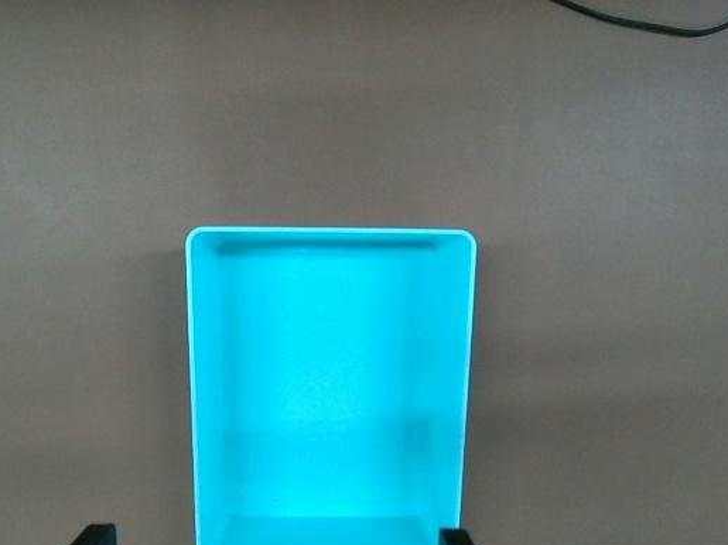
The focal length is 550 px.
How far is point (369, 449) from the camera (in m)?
0.57
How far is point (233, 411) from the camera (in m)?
0.57
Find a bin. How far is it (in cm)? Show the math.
Location: (330, 233)
Edge pixels: (191, 403), (467, 403)
Size in pixels = 467 − 191 = 276 px
Actual size ≈ 24.2 cm
Depth = focal length × actual size / size in pixels = 550 × 24.2 / 276 = 48.2 cm
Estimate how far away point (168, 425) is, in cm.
57.4
